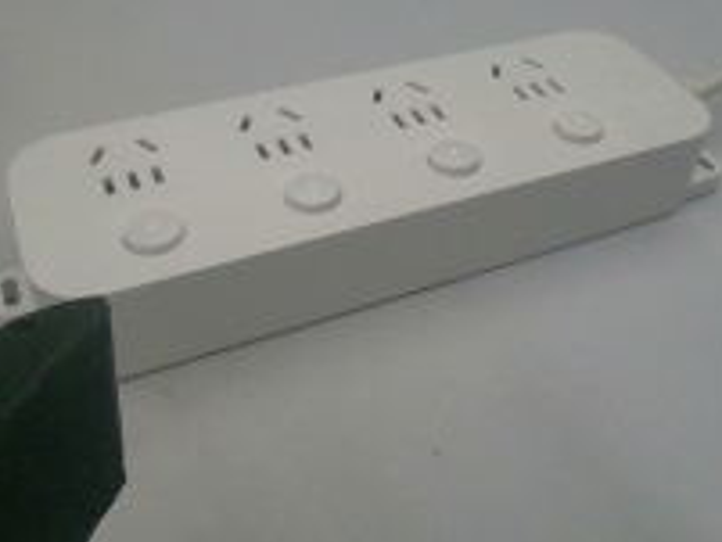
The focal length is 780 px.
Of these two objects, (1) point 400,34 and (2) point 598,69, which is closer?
(2) point 598,69

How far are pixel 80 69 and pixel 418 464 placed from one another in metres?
0.210

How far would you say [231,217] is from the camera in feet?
0.651

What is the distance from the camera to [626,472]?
0.188 meters

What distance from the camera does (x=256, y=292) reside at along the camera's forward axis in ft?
0.649

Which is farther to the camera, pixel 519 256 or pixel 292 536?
pixel 519 256

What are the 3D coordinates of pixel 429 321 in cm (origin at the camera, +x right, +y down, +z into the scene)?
(1.9, 1.4, 21.9)

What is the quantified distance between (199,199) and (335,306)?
1.83 inches

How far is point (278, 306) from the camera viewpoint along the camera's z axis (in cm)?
20.5

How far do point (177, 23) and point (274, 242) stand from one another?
7.09 inches

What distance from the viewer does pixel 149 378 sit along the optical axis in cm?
20.0

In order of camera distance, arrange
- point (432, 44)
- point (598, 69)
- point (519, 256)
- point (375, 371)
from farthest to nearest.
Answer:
point (432, 44), point (598, 69), point (519, 256), point (375, 371)

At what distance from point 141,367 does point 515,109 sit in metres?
0.133

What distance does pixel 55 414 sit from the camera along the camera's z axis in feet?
0.251

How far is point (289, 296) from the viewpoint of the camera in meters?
0.204

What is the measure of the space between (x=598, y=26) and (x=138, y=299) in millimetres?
253

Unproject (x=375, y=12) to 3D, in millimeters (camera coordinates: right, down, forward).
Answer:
(6, -114, 347)

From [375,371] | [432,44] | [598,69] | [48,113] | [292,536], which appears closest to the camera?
[292,536]

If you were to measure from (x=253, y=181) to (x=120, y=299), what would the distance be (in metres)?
0.050

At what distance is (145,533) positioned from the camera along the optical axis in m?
0.171

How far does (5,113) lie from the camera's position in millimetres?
280

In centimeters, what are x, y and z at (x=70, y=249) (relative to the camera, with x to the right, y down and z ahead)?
(-7.0, -0.5, 18.7)
